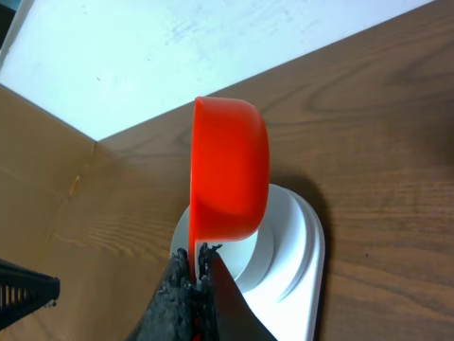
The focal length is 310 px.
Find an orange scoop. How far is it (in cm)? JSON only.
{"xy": [230, 145], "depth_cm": 9.4}
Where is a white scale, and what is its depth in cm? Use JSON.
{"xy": [282, 299], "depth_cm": 28.9}
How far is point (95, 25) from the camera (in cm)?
56.9
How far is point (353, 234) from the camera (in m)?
0.294
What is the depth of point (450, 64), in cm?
30.5
